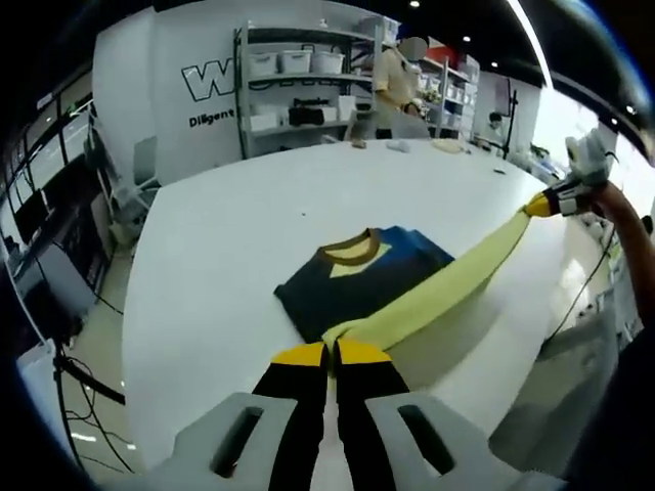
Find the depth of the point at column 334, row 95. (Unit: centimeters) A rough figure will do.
roughly 242 cm
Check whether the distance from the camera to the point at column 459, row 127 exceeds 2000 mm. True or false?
true
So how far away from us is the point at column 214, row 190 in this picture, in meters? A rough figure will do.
roughly 0.66 m
